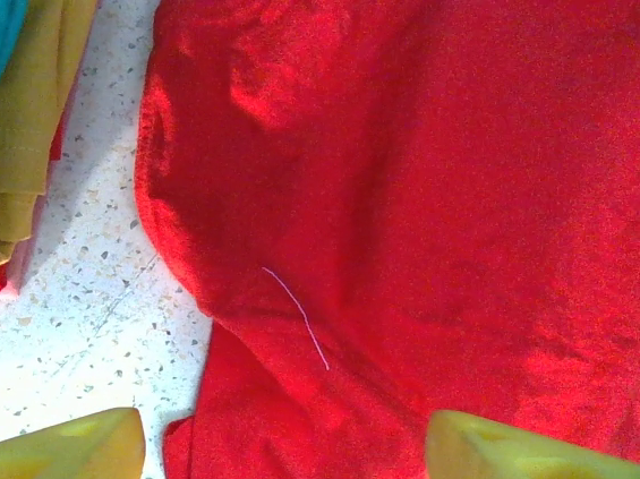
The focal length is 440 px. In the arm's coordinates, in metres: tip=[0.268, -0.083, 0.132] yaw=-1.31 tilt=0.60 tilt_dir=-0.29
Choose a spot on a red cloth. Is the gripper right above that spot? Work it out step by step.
Red cloth: pixel (425, 161)
Spot straight below the gripper: (199, 350)
Gap right in the picture ~ 0.116 m
Gap up in the picture ~ 0.096 m
Picture right, in the arm's axes = (cos(yaw), sin(yaw)) = (cos(-1.31), sin(-1.31)) = (0.258, -0.966)
Picture up, in the arm's axes = (-sin(yaw), cos(yaw)) = (0.966, 0.258)
Move = gap right * picture right + gap up * picture up = 0.116 * (0.258, -0.966) + 0.096 * (0.966, 0.258) = (0.123, -0.087) m
New position = tip + move = (0.268, -0.083) + (0.123, -0.087) = (0.391, -0.170) m
Length of the move = sqrt(0.123**2 + (-0.087)**2) = 0.151 m
Lined up (within 0.02 m)? 0.151 >= 0.02, so no
